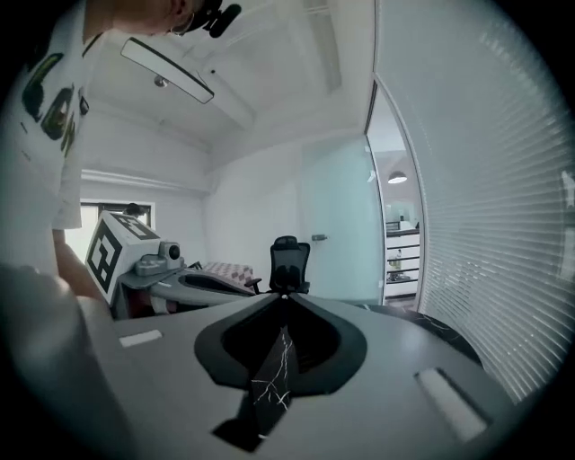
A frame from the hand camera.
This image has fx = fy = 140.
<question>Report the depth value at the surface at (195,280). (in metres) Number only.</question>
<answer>0.14</answer>
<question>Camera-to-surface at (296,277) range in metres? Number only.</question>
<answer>1.58</answer>
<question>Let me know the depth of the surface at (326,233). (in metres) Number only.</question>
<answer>1.83</answer>
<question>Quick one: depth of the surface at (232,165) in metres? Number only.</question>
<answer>2.51</answer>
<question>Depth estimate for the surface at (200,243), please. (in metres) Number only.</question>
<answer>2.72</answer>
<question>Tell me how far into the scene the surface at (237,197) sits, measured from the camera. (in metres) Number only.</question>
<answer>2.43</answer>
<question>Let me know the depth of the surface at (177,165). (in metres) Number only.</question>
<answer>2.17</answer>
